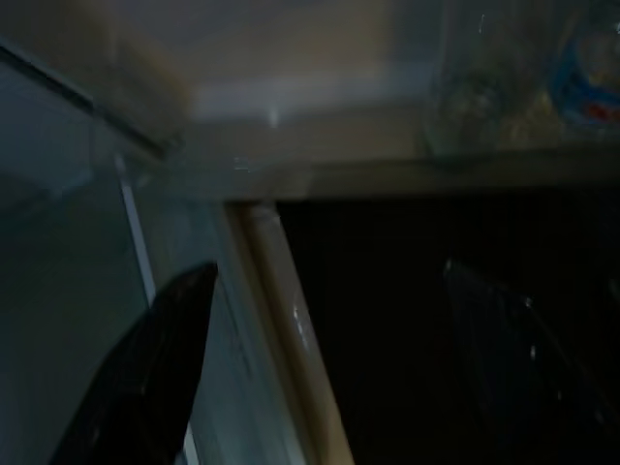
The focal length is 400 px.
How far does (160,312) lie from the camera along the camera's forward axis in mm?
82

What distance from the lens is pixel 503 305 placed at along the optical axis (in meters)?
0.082

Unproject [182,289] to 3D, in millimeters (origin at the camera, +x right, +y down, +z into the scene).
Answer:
(-30, 13, 90)

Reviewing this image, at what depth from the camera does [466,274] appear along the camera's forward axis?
0.099 meters

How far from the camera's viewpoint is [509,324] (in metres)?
0.079

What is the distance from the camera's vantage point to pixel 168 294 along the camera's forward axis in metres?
0.088

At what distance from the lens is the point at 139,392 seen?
0.066 metres

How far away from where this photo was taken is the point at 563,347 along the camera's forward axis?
7.1 cm

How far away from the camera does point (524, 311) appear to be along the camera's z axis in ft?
0.256

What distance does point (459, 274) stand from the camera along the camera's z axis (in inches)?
4.03
